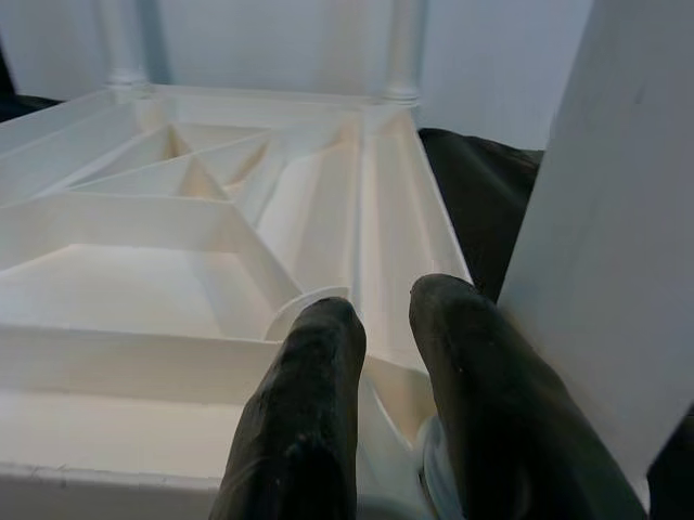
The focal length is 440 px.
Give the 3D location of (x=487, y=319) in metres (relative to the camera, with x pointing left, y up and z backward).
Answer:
(-0.023, -0.011, -0.074)

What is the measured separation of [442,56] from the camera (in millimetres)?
503

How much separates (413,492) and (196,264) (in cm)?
15.5

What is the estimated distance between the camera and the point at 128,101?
1.358ft

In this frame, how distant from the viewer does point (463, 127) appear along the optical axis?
21.15 inches

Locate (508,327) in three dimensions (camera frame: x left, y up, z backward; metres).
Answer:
(-0.026, -0.012, -0.072)

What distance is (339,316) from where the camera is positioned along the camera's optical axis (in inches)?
3.47

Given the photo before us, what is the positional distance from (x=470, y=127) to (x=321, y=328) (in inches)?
20.15

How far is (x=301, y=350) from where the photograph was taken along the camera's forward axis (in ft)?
0.238

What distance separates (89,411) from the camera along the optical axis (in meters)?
0.129

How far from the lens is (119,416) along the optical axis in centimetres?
12.8

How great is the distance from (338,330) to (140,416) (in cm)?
8.3

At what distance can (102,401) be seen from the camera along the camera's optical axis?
0.432 ft

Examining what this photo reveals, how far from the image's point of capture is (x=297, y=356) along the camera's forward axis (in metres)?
0.071

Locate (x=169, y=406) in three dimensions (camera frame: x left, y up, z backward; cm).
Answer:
(5.4, -4.6, -13.3)
